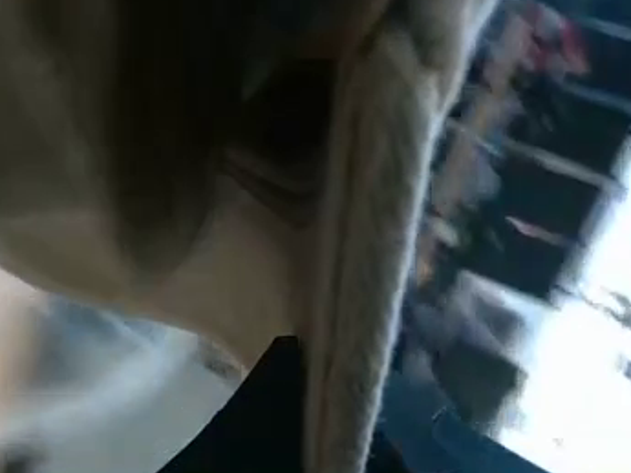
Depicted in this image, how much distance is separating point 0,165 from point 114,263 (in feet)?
0.124

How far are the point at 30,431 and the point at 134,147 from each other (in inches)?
14.00

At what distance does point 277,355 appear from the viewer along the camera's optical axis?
94mm

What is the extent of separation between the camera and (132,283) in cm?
15.7

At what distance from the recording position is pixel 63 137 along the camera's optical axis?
0.145 m

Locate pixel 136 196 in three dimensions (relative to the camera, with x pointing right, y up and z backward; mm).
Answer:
(-46, 10, -150)

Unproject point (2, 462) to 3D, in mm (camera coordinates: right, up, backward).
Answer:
(-222, -161, -397)

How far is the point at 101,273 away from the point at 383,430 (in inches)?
4.22

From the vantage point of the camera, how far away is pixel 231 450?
6.4 centimetres

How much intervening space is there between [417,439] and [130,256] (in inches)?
4.15

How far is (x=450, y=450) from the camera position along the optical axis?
67mm

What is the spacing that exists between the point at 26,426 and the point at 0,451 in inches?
1.00

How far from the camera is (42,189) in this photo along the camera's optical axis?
0.490ft

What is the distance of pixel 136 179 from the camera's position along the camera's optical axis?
0.149 metres

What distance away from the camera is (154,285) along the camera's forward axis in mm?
157

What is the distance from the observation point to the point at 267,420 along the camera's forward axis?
0.233 feet

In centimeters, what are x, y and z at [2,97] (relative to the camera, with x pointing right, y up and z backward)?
(-7.6, 3.4, -14.0)
